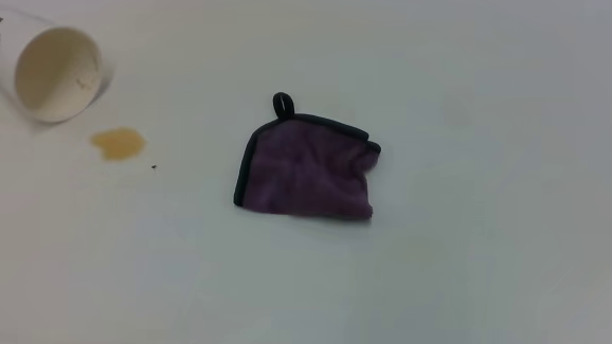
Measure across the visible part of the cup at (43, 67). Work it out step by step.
Physical size ≈ 8.2 cm
Endpoints: (29, 115), (57, 26)
Size in pixels = sqrt((57 - 29)^2 + (115 - 26)^2) = 93 px
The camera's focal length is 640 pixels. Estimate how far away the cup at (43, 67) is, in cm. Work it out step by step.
Depth = focal length * physical size / size in pixels = 640 * 8.2 / 93 = 56.4 cm
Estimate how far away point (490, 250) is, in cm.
55.5
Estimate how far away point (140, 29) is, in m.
0.67
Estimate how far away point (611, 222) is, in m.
0.58
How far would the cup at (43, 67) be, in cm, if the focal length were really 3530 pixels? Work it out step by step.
Depth = focal length * physical size / size in pixels = 3530 * 8.2 / 93 = 311.2 cm
